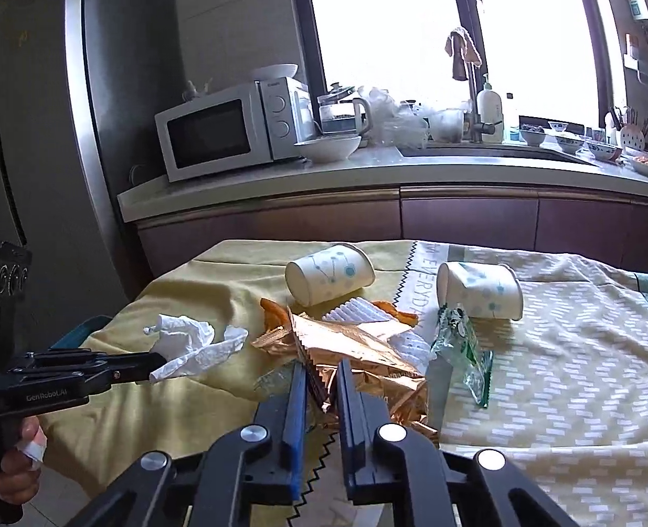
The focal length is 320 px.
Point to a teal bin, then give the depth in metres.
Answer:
(81,332), 0.480 metres

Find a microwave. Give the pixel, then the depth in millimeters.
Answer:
(222, 132), 853 millimeters

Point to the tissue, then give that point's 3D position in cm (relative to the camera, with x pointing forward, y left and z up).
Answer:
(196, 345), at (20.3, 8.7, -5.5)

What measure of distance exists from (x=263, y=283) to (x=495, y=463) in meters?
0.373

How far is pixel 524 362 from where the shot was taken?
23.0cm

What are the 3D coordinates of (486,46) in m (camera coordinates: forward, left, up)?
(1.007, -0.678, 0.933)

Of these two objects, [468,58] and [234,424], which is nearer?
[234,424]

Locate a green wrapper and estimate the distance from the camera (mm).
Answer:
(461, 345), 223 mm

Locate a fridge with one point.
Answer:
[54,140]

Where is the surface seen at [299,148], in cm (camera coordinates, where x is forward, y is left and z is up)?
(82.1, 6.3, 30.6)

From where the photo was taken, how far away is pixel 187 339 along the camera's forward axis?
201mm

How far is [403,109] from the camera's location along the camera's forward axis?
1070mm

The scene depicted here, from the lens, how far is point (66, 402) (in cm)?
12.0

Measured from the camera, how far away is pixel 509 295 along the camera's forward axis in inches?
10.41

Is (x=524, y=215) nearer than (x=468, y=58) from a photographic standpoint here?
Yes

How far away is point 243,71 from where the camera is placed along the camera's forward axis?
1079 millimetres

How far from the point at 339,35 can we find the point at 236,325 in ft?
4.165

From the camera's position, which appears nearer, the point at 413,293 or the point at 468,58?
the point at 413,293

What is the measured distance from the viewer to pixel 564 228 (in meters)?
0.626

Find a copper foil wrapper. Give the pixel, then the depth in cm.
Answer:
(364, 361), 13.5 cm

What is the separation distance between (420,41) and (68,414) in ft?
4.890

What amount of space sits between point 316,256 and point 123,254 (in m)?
0.723

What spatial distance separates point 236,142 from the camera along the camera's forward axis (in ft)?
2.813
